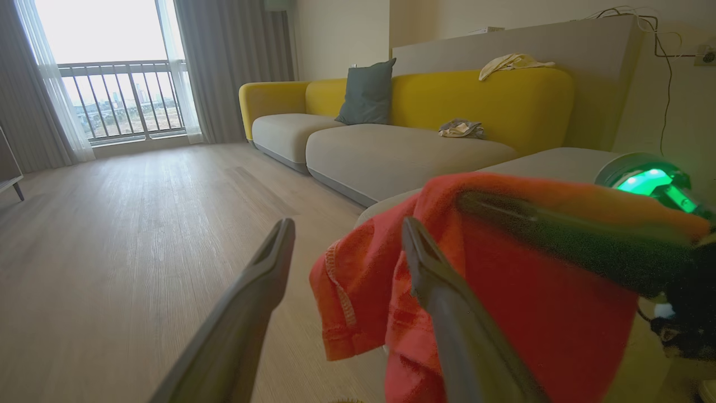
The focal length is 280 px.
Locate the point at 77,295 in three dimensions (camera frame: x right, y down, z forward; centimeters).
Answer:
(-92.1, 33.7, 86.0)

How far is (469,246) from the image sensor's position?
0.13 m

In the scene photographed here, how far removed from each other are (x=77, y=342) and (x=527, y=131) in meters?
1.71

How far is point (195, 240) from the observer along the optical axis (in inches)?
45.91

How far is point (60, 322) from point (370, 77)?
1810 mm

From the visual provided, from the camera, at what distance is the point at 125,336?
2.354ft

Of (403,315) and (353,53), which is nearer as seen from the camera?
(403,315)

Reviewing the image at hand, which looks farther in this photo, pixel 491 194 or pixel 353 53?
pixel 353 53

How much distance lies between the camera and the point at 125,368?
0.63 meters

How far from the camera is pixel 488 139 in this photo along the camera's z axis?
1.31 m

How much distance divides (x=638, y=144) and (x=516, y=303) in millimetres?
1531

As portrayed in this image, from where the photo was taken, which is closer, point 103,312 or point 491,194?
point 491,194

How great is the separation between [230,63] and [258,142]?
119.6 cm

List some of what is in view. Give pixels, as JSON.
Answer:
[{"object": "red garment", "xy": [520, 324]}]

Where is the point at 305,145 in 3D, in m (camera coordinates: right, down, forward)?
(-0.330, -0.315, 1.798)

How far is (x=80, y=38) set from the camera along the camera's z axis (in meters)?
2.27

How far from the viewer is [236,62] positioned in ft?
9.80

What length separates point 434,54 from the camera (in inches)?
70.31
